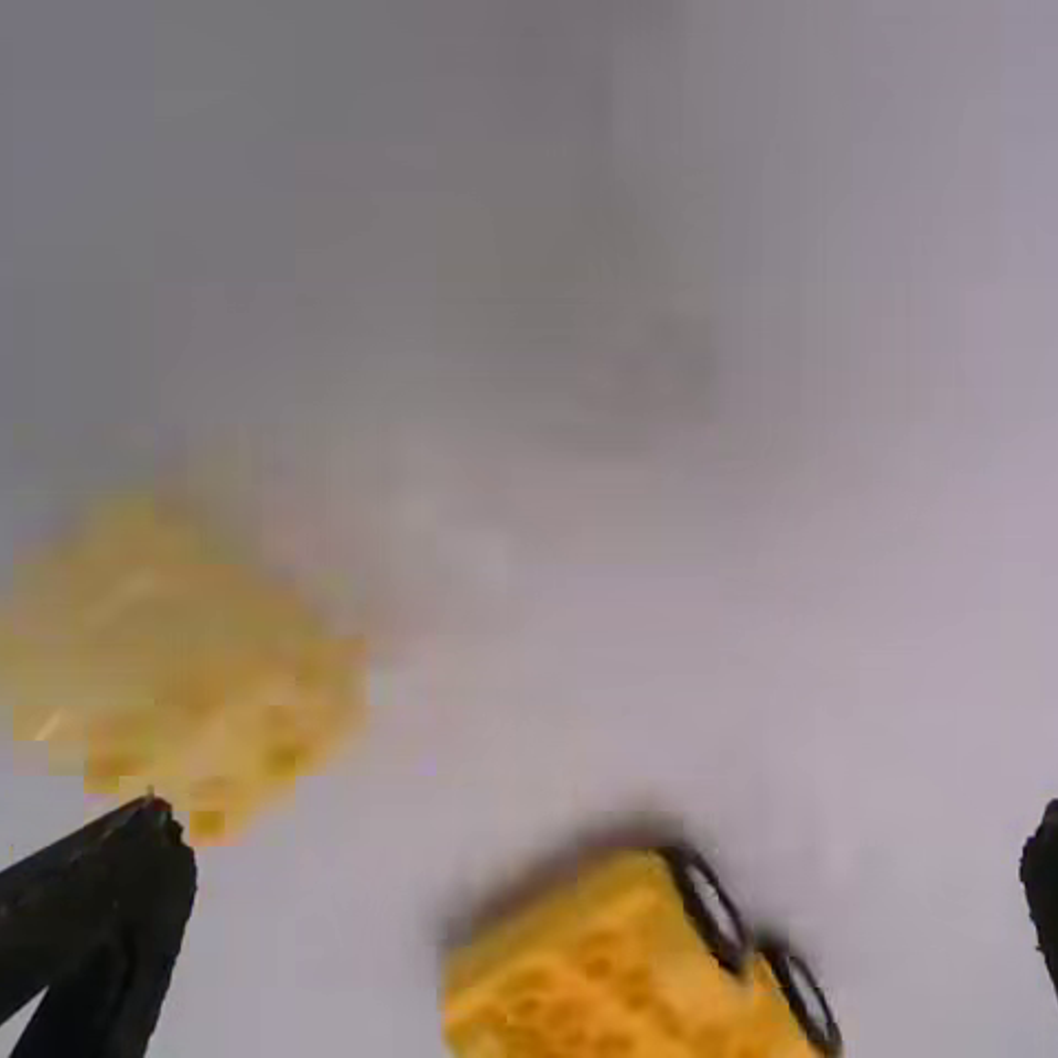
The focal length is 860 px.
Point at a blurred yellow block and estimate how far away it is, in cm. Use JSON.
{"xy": [181, 675], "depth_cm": 12.2}
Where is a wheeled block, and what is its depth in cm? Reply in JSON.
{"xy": [620, 968], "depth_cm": 16.6}
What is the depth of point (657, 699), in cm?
16.4
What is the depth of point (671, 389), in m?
0.133
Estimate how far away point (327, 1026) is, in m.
0.193
